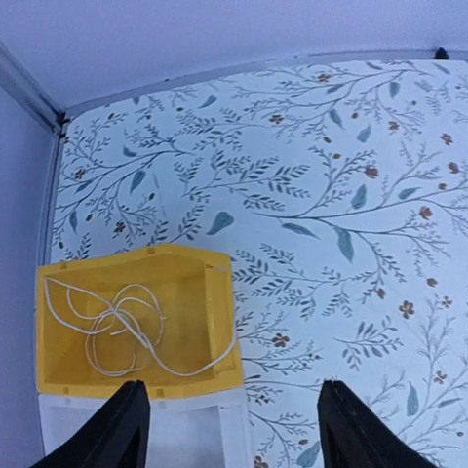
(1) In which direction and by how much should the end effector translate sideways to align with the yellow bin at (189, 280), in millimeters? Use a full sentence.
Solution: The horizontal offset in the image from the tool tip to the yellow bin is 45 mm left.
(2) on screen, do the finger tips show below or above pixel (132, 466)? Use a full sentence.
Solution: The finger tips appear above pixel (132, 466) in the 2D image.
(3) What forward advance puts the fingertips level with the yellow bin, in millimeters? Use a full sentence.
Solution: Depth-wise, along the approach, the yellow bin lies in front of the fingers by 212 mm.
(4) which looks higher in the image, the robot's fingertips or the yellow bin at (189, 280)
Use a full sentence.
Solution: In the image, the yellow bin at (189, 280) appears higher than the robot's fingertips.
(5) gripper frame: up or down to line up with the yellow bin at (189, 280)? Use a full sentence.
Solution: For pointing at the yellow bin at (189, 280), the required vertical shift in the tool frame is down.
